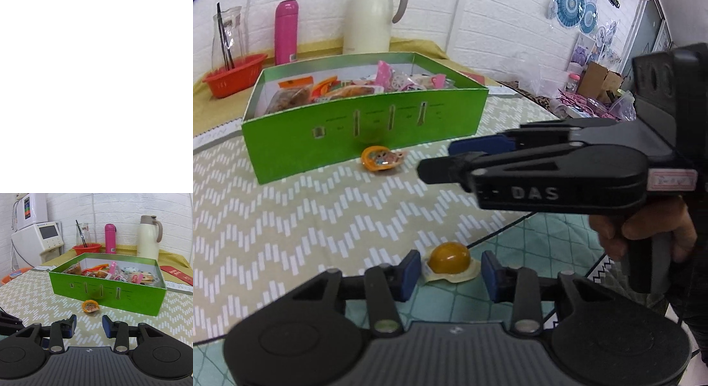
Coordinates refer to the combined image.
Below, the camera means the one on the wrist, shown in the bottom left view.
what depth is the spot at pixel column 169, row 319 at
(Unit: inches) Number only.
7.8
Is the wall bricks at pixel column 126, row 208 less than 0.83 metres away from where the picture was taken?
Yes.
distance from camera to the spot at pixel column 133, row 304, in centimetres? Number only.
21.9
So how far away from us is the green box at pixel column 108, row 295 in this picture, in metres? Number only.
0.232
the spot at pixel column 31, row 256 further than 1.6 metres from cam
No.
